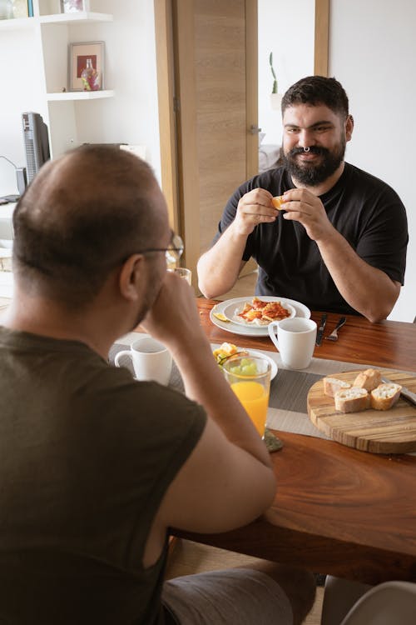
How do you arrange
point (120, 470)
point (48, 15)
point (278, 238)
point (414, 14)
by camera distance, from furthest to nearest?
point (48, 15)
point (414, 14)
point (278, 238)
point (120, 470)

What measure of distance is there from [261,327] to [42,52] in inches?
118

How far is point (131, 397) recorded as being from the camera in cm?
74

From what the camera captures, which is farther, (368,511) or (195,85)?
(195,85)

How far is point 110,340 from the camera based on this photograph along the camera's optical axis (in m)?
0.87

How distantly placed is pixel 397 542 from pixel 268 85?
7621 millimetres

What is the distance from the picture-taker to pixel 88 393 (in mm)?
732

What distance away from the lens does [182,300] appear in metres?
1.05

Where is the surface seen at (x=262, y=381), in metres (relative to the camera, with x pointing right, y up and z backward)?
(0.10, -0.13, -1.18)

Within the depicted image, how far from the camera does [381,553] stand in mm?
887

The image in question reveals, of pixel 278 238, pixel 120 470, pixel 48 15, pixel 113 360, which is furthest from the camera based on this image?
pixel 48 15

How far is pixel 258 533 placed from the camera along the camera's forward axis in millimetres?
941

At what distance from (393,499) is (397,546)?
4.3 inches

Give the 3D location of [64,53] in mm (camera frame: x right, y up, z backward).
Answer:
(-940, 1692, -4023)

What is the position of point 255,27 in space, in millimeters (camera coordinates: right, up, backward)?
(367, 2188, -4715)

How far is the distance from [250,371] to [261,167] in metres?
5.20

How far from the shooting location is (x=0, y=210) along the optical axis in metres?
3.95

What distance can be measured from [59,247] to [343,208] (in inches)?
60.1

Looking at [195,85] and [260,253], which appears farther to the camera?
[195,85]

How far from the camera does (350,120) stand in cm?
227

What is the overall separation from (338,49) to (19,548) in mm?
3256

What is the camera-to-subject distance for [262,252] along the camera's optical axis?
7.27 ft
